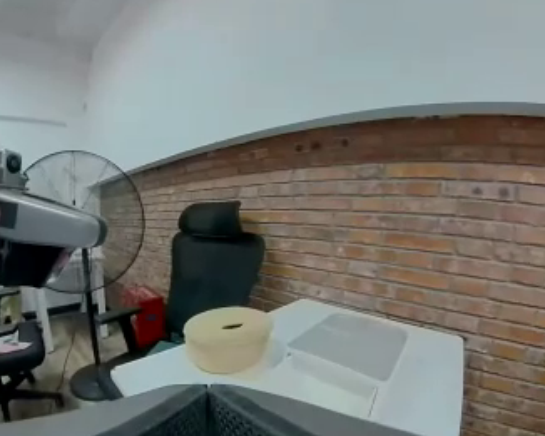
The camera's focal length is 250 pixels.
(1) Can you tell how far the spot at column 254, row 253 is from the camera? I need it in cm.
Solution: ~108 cm
(2) Find the real distance, not the image one, between the spot at column 410, row 204 and the spot at column 408, row 291. I need it in cm.
Solution: ~30 cm
(3) Which of the two, the spot at column 10, row 400 or the spot at column 32, row 301, is further from the camera?
Solution: The spot at column 32, row 301
(4) Report the depth value at the box near column 348, row 346. I need it in cm.
Solution: ~48 cm
(5) Given the spot at column 281, row 212 and the spot at column 410, row 204, return the one closer to the camera.
Solution: The spot at column 410, row 204
(6) How far apart, point to point, are the box near column 348, row 346 and the spot at column 32, row 301? I need it in cm.
Solution: ~287 cm
